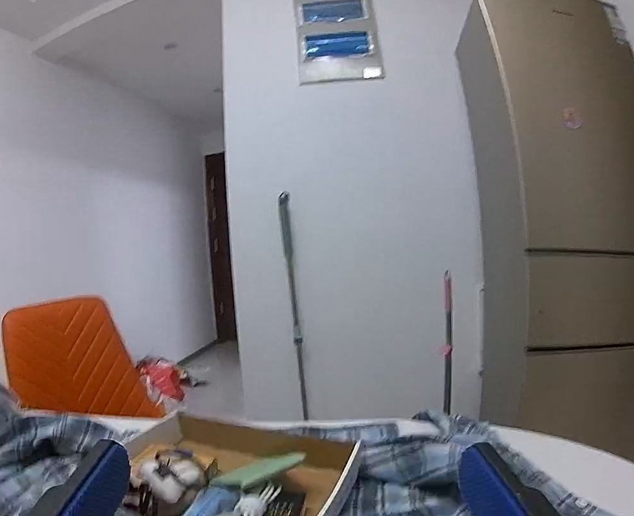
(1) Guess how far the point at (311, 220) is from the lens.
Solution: Its depth is about 1.48 m.
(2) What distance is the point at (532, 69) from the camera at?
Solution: About 0.86 m.
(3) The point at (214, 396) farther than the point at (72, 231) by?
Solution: Depth difference is 0.49 m.
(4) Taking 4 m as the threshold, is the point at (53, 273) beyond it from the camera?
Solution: No
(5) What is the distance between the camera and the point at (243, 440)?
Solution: About 0.41 m from the camera.
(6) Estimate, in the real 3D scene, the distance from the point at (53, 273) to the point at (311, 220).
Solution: Just about 1.64 m.
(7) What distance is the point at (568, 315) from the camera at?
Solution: About 0.87 m.
